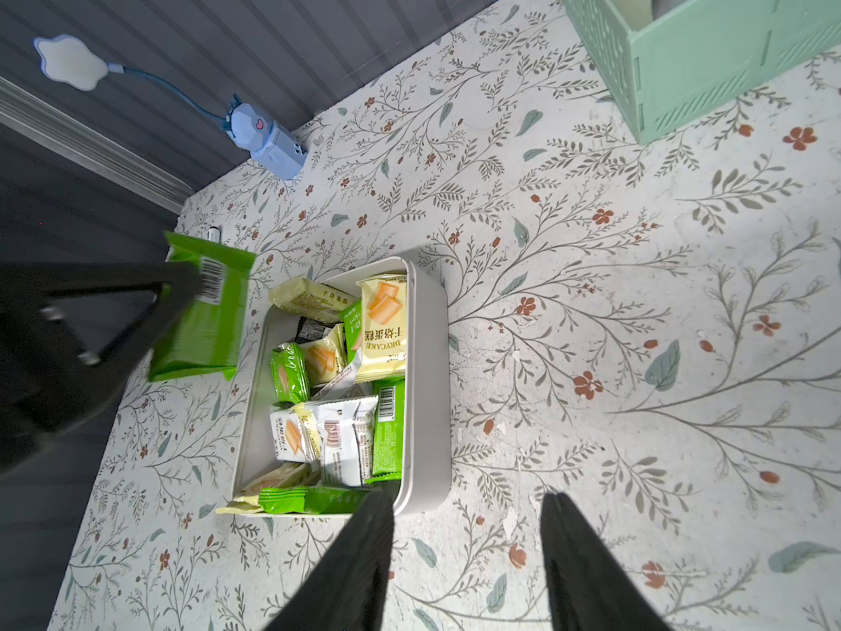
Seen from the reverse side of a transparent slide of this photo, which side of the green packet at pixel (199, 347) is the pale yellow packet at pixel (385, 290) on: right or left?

Left

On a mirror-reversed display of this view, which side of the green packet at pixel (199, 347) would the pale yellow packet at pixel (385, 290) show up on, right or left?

Left

